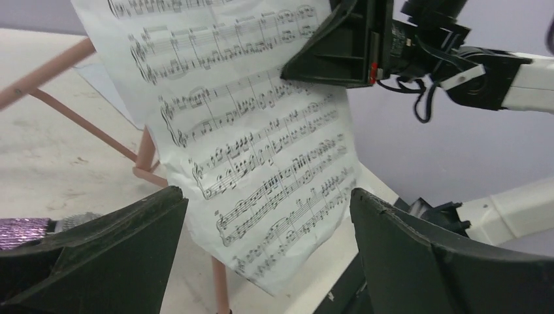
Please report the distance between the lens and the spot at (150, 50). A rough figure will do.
approximately 7in
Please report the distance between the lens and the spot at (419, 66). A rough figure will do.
approximately 12in
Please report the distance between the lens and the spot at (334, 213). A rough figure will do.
approximately 11in
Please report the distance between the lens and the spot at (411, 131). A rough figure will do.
approximately 28in
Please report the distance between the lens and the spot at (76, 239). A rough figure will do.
approximately 3in
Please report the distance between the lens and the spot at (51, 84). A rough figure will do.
approximately 18in
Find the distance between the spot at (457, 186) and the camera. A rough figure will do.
approximately 27in
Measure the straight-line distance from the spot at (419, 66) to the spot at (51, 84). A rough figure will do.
approximately 22in
